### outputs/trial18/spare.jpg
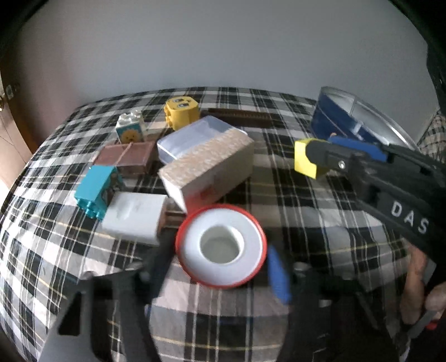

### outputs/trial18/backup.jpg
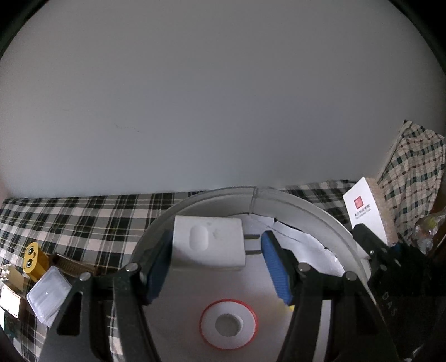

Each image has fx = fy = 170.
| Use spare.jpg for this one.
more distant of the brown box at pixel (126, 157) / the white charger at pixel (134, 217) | The brown box |
